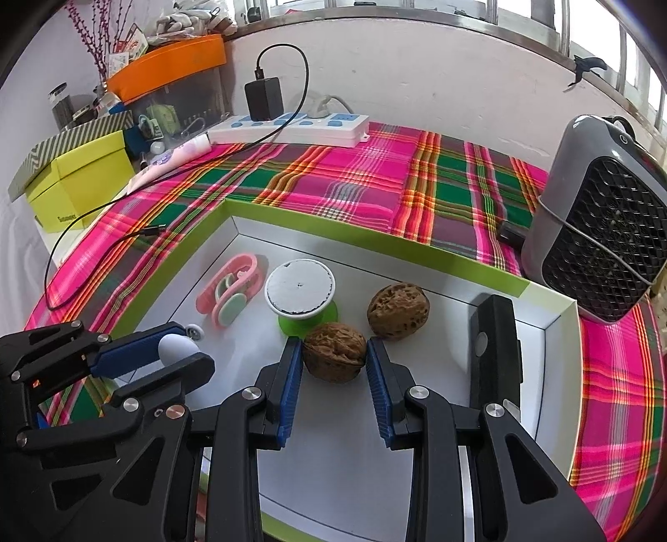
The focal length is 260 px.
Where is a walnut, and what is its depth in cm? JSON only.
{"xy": [397, 312], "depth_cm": 11.4}
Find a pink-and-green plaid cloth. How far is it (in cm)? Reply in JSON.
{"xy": [354, 175], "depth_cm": 24.2}
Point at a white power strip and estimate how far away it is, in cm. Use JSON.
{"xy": [291, 126], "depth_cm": 29.2}
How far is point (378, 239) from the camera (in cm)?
13.9
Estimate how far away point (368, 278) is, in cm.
15.7
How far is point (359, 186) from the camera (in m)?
0.229
